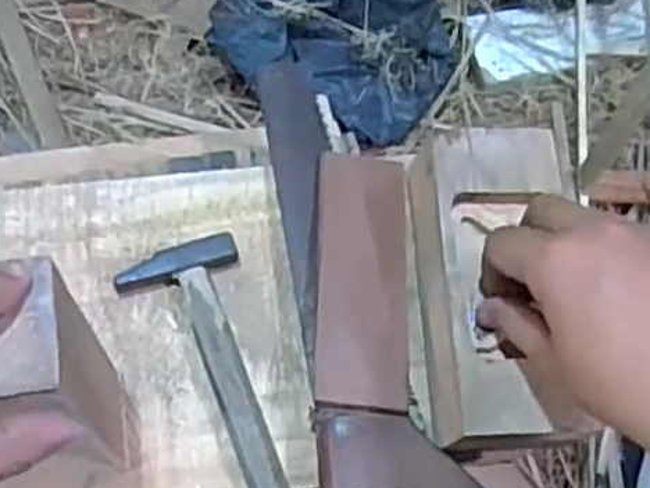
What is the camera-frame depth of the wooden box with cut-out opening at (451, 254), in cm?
49.0
